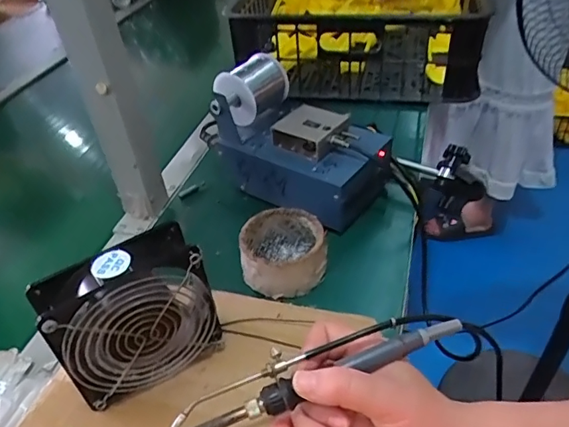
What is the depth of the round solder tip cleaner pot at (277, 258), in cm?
50.4
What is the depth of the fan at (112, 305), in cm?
39.3
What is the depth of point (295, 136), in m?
0.534
